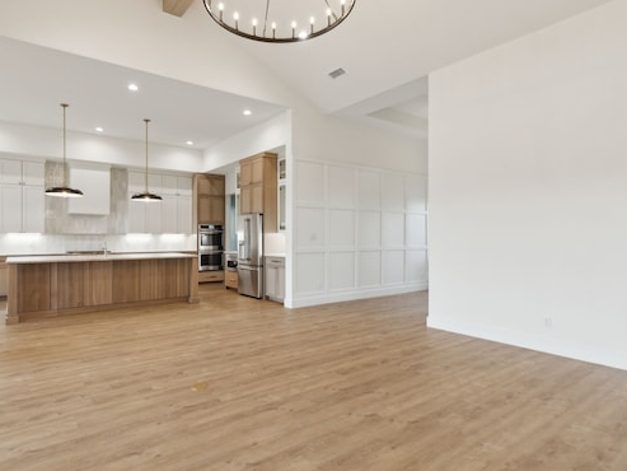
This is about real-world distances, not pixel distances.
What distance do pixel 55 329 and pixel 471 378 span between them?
5.30 m

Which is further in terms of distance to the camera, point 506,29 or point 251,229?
point 251,229

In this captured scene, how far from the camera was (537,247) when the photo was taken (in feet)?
14.9

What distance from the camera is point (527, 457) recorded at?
2.32 metres

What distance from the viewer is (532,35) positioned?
4.58m

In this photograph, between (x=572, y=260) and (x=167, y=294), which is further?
(x=167, y=294)

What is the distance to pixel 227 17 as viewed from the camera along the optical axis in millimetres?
5572

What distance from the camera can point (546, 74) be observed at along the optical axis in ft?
14.6

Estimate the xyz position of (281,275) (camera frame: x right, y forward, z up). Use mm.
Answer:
(-645, 7059, -775)

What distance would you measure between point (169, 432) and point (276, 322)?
3.16 metres

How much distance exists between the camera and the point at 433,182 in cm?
554

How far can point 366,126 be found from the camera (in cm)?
790

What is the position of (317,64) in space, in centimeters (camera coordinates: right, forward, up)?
(4, 605, 281)

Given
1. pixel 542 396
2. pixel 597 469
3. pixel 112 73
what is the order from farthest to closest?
pixel 112 73 > pixel 542 396 > pixel 597 469

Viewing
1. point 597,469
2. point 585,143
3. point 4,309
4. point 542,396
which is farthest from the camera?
point 4,309

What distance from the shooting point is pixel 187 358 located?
12.6 feet

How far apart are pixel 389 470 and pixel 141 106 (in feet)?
21.6

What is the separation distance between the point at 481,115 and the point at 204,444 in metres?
4.90

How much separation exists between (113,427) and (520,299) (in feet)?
14.8

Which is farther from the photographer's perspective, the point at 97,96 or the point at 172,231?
the point at 172,231

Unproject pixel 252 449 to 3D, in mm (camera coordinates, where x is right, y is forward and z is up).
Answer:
(-383, 2215, -1314)

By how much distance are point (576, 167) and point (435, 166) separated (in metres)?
1.66

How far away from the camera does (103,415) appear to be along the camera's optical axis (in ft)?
8.38
